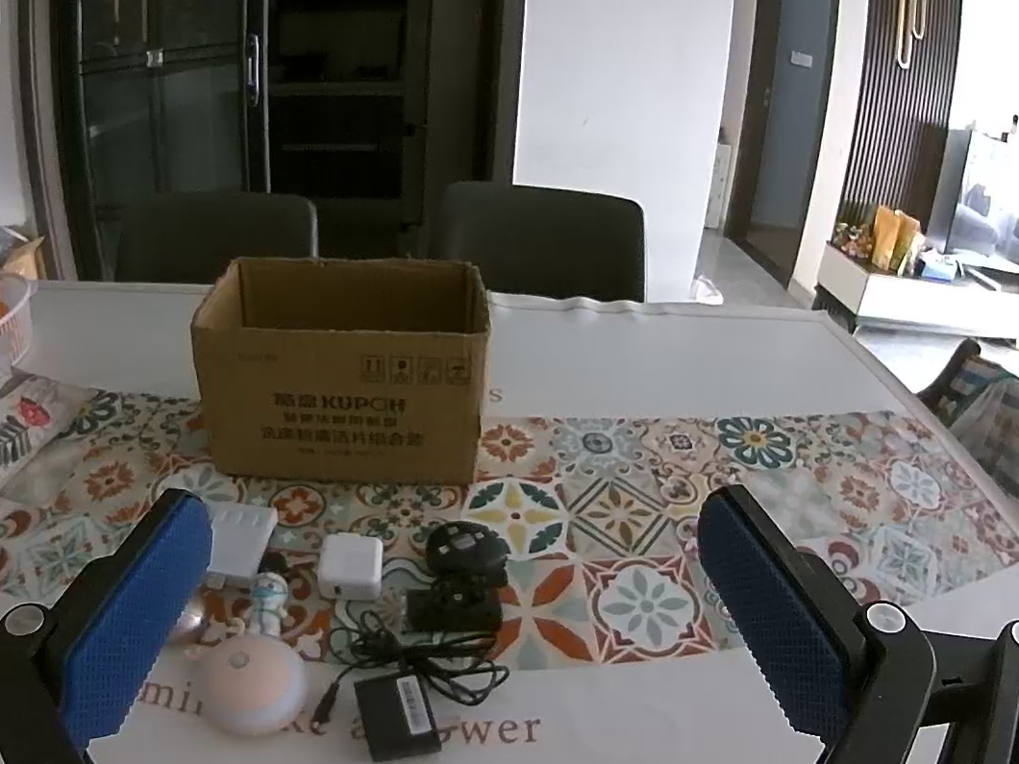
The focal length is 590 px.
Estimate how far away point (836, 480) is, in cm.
50.5
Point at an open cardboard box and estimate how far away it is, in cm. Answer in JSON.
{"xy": [345, 371], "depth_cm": 43.8}
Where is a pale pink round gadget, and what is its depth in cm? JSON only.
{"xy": [256, 687], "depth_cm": 28.7}
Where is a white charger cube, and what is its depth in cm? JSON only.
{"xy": [353, 565], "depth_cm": 38.6}
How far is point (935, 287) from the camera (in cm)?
213.6
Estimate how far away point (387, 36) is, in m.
2.782
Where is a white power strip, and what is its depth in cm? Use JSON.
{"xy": [240, 539], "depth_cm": 41.2}
